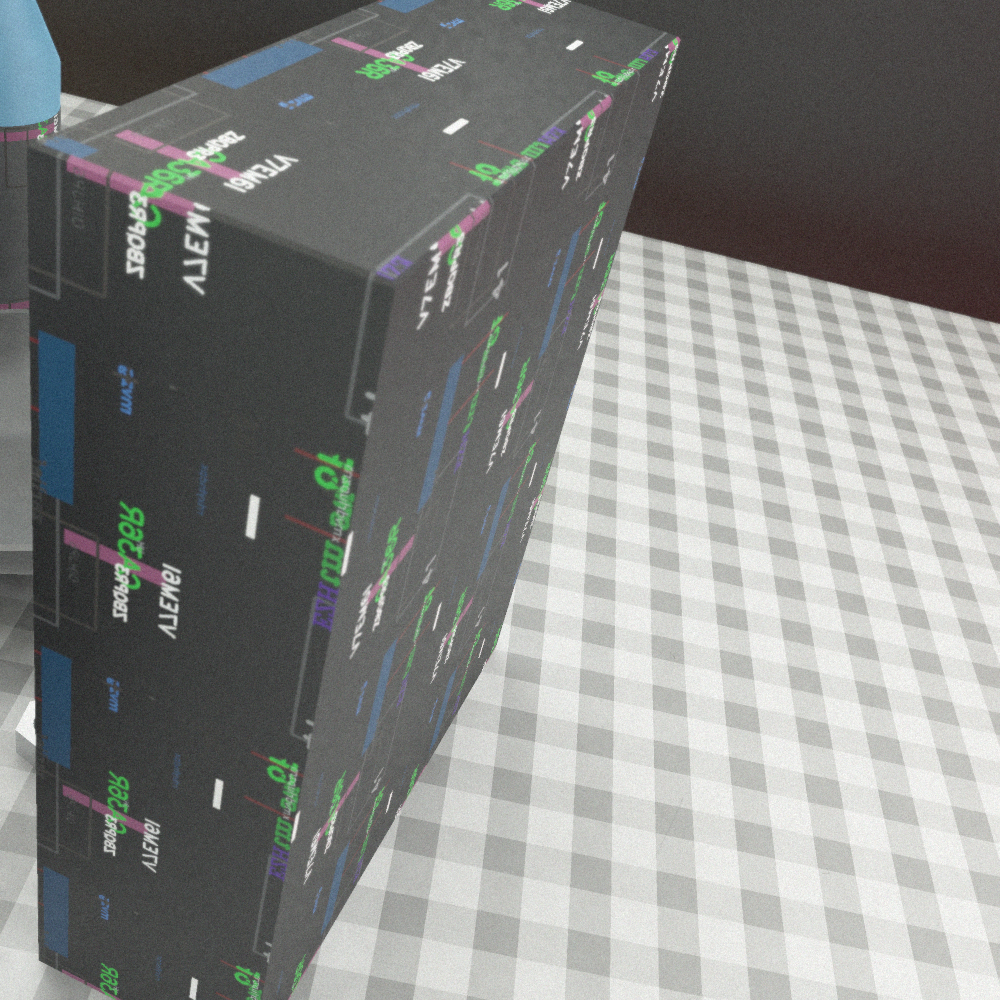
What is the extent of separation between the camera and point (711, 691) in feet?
1.440

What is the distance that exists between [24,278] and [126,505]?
31.8 cm

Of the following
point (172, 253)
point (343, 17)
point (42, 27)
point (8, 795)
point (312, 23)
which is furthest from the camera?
point (312, 23)

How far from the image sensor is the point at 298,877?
0.860 ft

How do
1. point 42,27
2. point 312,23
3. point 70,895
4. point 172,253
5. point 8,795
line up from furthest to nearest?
point 312,23
point 42,27
point 8,795
point 70,895
point 172,253

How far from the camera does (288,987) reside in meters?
0.303

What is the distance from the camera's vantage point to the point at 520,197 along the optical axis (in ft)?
0.701

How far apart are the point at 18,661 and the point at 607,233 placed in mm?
225

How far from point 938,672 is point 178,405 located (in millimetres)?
370

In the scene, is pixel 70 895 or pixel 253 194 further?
pixel 70 895

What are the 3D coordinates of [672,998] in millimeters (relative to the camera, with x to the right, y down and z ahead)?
(48, 139, 337)

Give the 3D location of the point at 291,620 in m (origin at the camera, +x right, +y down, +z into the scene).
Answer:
(-0.036, 0.021, 0.209)

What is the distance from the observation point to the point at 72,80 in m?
0.829

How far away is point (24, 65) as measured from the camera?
0.439 meters

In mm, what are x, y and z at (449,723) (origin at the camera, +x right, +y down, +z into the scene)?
(-16, 73, 394)

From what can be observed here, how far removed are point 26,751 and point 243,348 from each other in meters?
0.215

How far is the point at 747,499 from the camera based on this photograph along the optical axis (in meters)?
0.543

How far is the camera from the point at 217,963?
275 mm

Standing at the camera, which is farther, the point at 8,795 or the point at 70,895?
the point at 8,795

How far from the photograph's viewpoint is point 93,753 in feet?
0.821

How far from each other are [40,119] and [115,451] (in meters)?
0.305

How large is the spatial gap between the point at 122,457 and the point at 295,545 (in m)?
0.033

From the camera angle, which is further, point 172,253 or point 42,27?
point 42,27
